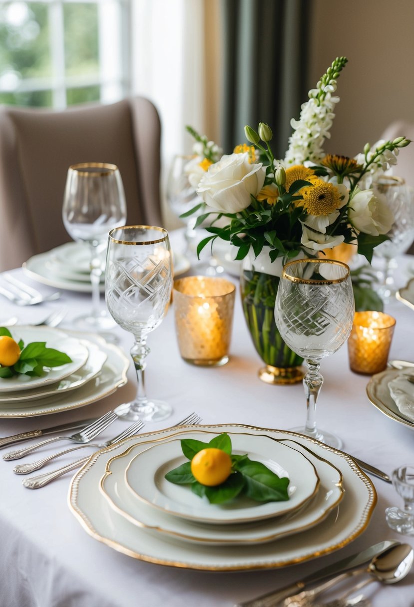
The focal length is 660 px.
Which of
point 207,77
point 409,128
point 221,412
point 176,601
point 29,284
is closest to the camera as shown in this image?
point 176,601

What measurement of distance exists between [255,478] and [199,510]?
0.21 feet

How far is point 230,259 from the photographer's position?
145 cm

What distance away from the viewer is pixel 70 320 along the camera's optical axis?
4.03 feet

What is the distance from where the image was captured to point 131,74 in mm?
3178

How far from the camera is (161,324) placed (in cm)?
121

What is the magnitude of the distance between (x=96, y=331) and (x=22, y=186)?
2.71 feet

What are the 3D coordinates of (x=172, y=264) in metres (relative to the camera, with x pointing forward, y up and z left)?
(0.88, 0.05, 0.05)

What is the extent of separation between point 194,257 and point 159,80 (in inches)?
68.3

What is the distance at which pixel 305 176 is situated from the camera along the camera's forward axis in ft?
2.98

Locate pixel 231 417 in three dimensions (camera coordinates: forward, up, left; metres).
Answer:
(0.91, -0.16, -0.03)

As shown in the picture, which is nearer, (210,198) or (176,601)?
(176,601)

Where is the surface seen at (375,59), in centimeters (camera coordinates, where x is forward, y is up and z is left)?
(347, 128, -88)

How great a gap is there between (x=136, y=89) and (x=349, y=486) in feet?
8.68

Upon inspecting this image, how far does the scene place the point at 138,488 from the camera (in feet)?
2.16

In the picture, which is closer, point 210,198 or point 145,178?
point 210,198

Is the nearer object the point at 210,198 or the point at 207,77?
the point at 210,198

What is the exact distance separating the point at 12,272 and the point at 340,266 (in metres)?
0.90

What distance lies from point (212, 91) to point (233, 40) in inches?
12.0

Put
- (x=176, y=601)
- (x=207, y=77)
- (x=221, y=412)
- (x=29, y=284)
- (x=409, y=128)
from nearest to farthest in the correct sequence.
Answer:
(x=176, y=601), (x=221, y=412), (x=29, y=284), (x=409, y=128), (x=207, y=77)

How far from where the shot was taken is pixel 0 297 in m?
1.33

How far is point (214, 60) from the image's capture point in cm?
327

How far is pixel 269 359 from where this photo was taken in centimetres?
101
